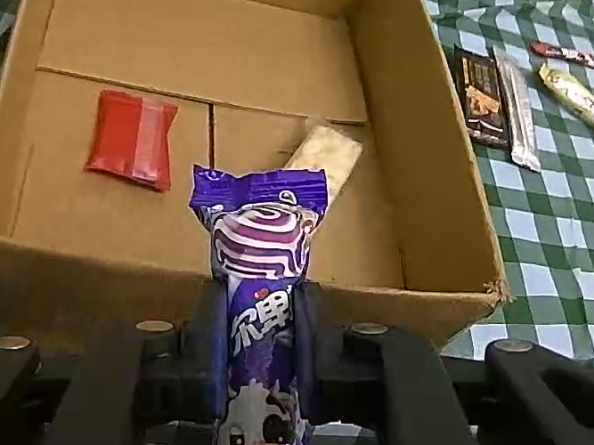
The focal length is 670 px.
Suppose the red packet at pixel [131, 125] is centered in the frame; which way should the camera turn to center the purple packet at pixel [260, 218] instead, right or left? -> right
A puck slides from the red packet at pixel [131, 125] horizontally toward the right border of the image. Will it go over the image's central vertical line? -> yes
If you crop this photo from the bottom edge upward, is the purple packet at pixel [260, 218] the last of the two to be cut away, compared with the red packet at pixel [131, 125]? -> no
